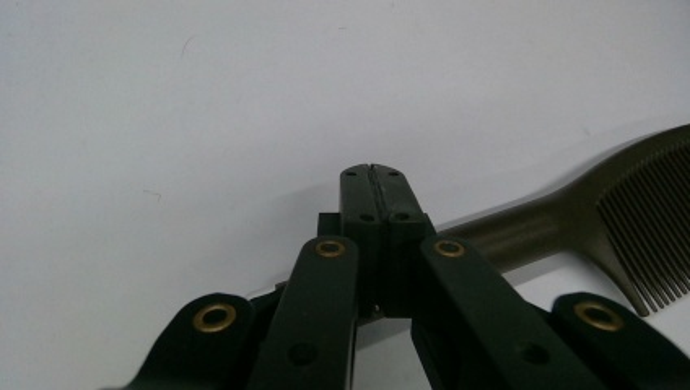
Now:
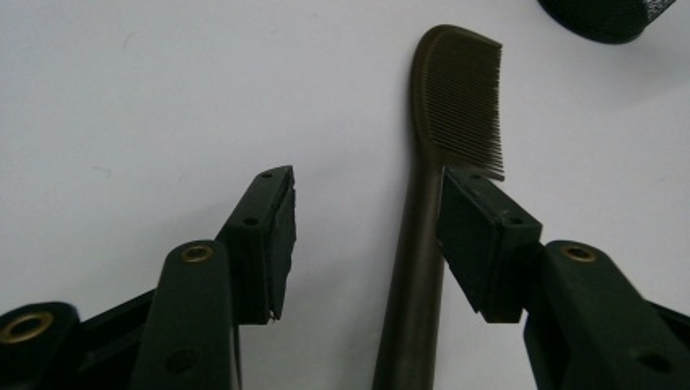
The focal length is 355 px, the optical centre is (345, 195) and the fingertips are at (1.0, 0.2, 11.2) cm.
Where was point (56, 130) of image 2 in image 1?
[111, 149]
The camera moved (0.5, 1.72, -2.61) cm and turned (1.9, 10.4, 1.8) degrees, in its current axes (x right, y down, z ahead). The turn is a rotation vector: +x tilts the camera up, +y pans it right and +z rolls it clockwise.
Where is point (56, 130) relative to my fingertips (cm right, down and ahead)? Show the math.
In image 1: (111, 149)
Lens distortion: small
Corrected for the turn = (111, 149) rotated by (-1.9, -10.4, -1.8) degrees = (4, 164)
Disparity in x = 4 - 56 = -52 px
Pixels from centre = 4 - 345 = -341 px
Depth = (focal length · move right - pixels from centre · move ahead) / disparity = (355 · 0.5 - (-341) · (-2.61)) / (-52) = (177.5 - 890.01) / (-52) = -712.51 / (-52) = 13.7 cm
Right of the camera = (x - centre x) · depth / focal length = (56 - 345) · 13.7 / 355 = -11.2 cm
Down from the camera = (y - centre y) · depth / focal length = (130 - 195) · 13.7 / 355 = -2.5 cm
From the fingertips = (right, down, depth) - fingertips = (-11.2, -2.5, 13.7) - (1.0, 0.2, 11.2) = (-12.2, -2.7, 2.5) cm
Would the fingertips close on that exact spot? no
